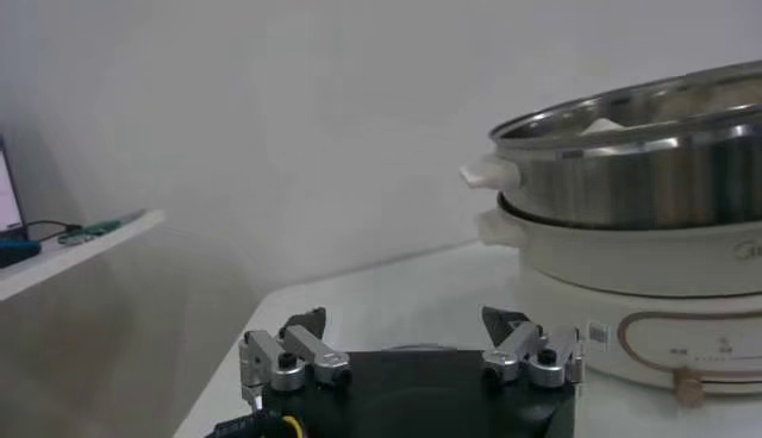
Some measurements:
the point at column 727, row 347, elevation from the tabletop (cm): 5.2
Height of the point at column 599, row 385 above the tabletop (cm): 0.0
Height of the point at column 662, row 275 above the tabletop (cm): 10.7
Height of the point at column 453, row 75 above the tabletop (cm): 29.1
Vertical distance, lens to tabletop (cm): 26.8
